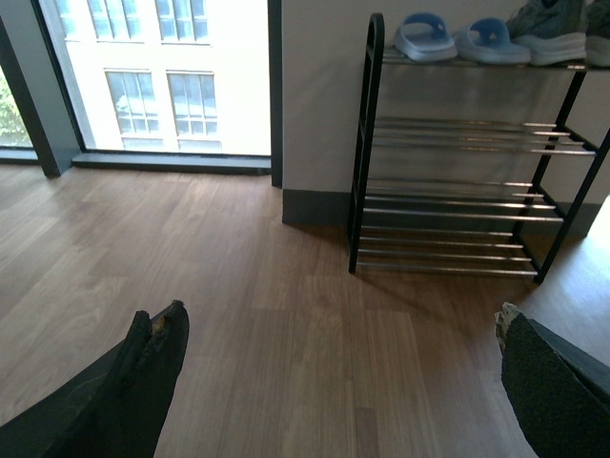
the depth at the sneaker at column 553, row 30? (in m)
Looks like 0.640 metres.
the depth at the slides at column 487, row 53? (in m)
Looks like 0.655 metres.
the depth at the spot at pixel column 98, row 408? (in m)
Looks like 0.063 metres.
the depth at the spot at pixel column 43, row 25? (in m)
Looks like 1.205 metres.
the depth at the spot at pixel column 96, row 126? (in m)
Looks like 1.418 metres.
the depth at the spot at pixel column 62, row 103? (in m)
Looks like 1.335 metres.
